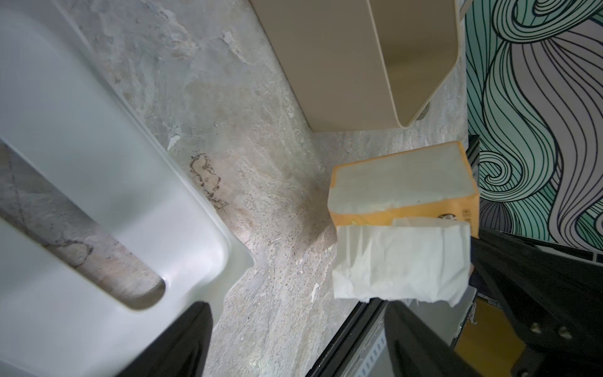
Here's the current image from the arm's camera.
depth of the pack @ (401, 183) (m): 0.154
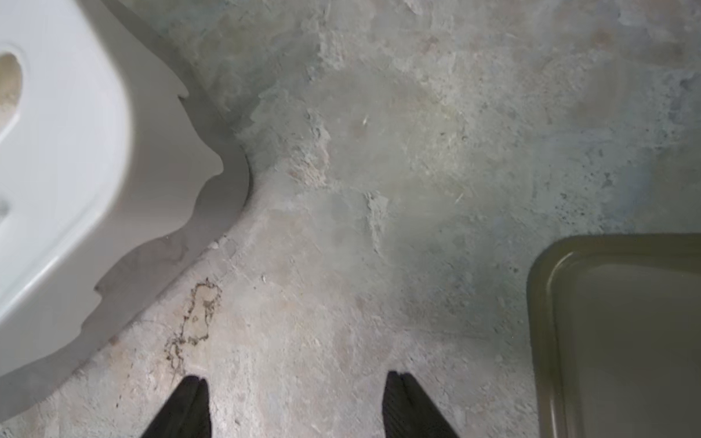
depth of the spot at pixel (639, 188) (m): 0.155
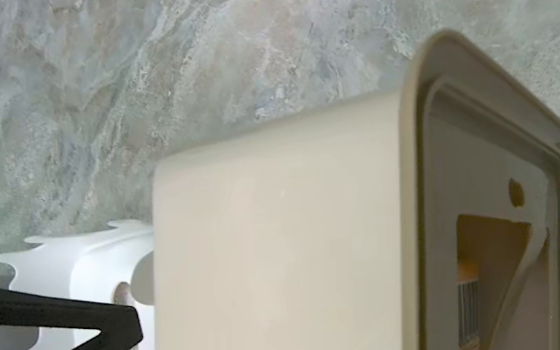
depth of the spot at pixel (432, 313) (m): 0.088
